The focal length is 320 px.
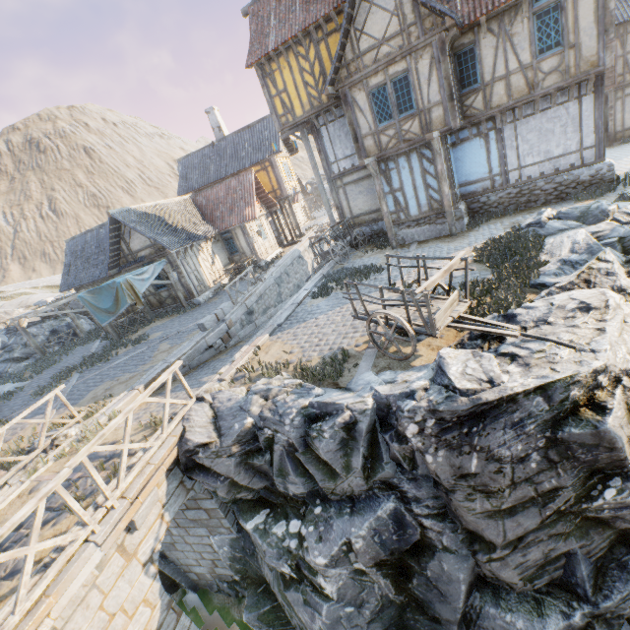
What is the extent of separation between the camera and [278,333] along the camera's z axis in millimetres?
10523

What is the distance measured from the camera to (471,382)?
503cm

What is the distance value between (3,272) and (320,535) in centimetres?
8356

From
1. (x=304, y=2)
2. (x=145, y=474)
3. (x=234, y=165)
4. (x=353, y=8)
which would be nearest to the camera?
(x=145, y=474)

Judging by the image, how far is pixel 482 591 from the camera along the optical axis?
6043 mm

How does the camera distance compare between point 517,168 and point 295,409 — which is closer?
point 295,409

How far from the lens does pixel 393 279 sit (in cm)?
1134

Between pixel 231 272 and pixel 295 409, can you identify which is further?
pixel 231 272

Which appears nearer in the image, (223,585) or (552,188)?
(223,585)

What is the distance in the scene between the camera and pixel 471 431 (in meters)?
4.90

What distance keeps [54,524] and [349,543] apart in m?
5.40

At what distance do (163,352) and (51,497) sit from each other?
687 centimetres

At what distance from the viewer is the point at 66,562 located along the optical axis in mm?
4855

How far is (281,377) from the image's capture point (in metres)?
7.23

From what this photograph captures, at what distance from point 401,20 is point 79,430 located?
16834mm

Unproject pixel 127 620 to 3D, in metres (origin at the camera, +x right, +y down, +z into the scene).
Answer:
(-3.23, 5.26, 5.42)

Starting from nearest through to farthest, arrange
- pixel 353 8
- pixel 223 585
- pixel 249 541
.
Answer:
1. pixel 249 541
2. pixel 223 585
3. pixel 353 8

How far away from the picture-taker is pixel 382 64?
11.9 m

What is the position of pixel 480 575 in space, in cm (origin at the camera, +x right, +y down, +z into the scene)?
(327, 513, 621)

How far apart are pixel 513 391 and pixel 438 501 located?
8.11 ft

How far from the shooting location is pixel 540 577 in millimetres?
5703

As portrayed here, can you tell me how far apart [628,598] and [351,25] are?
17655 millimetres

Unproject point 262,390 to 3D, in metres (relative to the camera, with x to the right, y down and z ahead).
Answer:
(-1.14, 1.64, 6.85)
